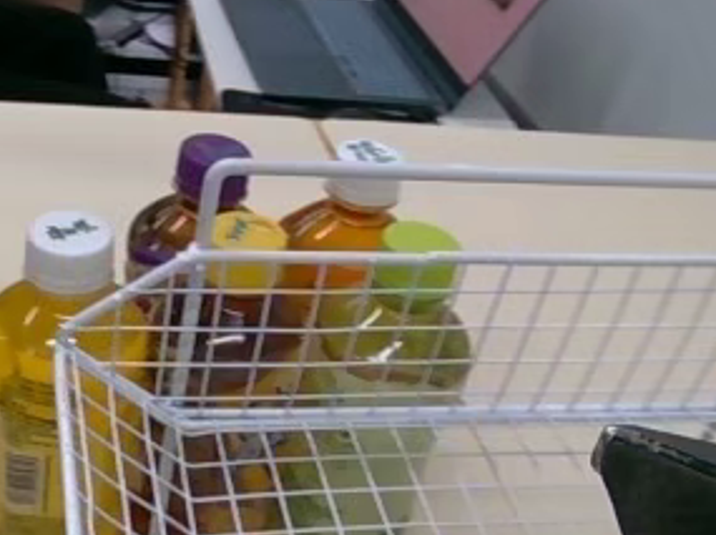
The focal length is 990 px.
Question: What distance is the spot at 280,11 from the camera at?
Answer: 1.241 m

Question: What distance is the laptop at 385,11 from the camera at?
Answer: 1.285 m

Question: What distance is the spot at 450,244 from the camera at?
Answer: 0.373 m

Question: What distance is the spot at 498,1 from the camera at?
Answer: 1.121 m

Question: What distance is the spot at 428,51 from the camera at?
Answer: 1.174 m

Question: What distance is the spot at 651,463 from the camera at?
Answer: 0.100 m

